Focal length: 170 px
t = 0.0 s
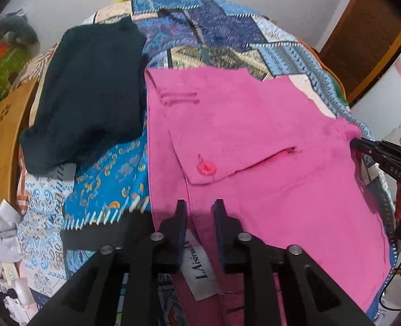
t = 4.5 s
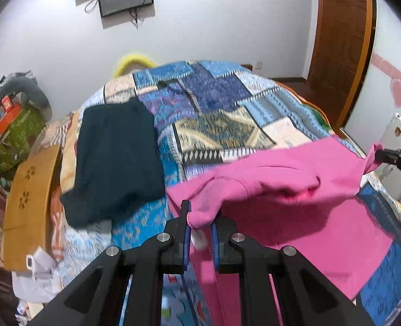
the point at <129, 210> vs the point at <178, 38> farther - The point at <178, 38>
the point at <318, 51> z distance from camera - 136 cm
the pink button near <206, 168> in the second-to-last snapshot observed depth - 14 cm
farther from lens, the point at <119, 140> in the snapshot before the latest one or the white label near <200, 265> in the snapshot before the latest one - The point at <119, 140> in the snapshot before the latest one
